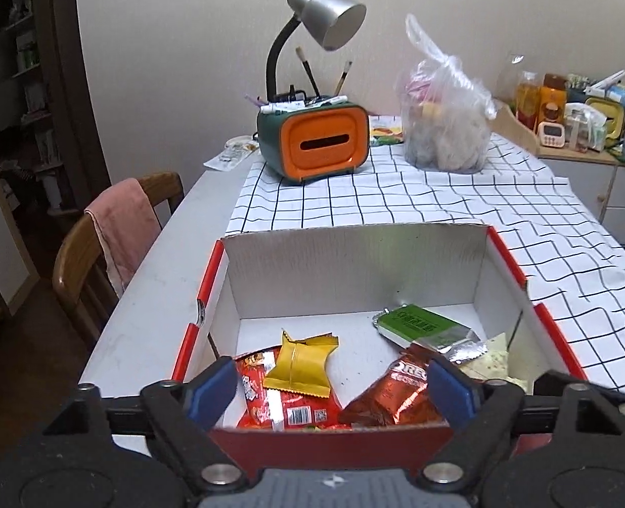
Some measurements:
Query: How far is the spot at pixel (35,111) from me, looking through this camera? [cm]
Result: about 225.5 cm
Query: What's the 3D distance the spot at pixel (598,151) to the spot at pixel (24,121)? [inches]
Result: about 138.4 in
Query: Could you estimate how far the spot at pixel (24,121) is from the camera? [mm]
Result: about 2243 mm
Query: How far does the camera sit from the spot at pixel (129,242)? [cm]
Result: about 71.6 cm
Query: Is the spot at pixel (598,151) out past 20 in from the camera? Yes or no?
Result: yes
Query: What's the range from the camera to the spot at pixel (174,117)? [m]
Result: about 1.053 m
